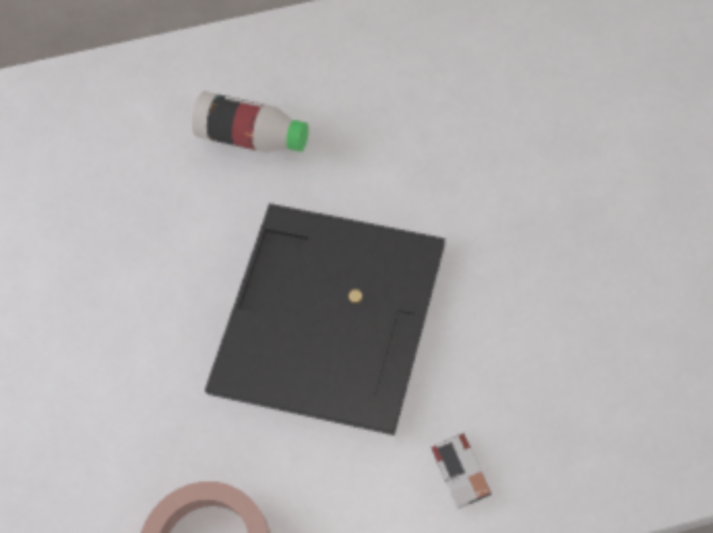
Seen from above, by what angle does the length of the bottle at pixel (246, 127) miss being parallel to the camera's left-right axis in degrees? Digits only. 17
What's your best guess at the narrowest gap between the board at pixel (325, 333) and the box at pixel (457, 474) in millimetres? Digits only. 34
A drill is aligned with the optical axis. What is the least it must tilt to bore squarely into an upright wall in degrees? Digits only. 62
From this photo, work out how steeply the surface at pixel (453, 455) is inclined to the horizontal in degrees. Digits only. 0
